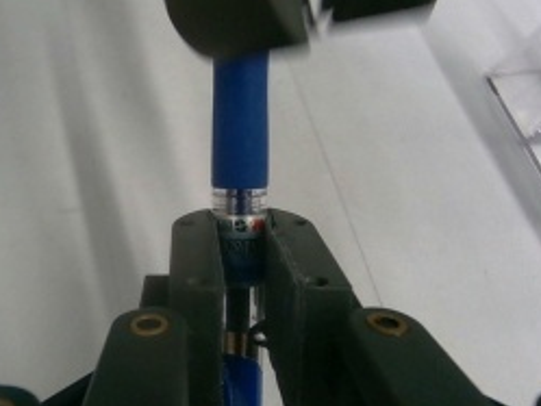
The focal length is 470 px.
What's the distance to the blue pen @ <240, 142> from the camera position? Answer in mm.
86 millimeters
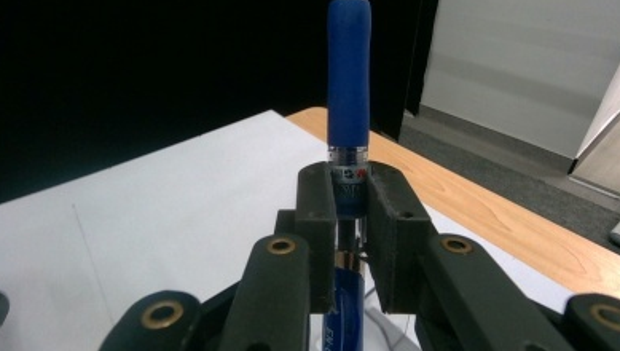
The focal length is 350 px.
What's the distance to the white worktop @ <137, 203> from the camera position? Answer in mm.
387 millimeters
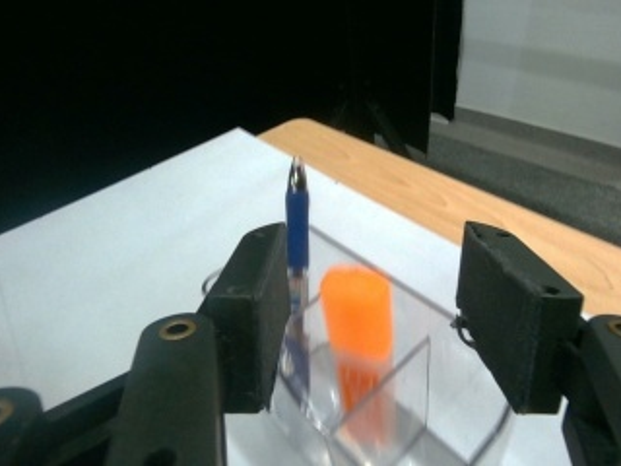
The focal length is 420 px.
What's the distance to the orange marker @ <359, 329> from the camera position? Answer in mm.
151 millimeters
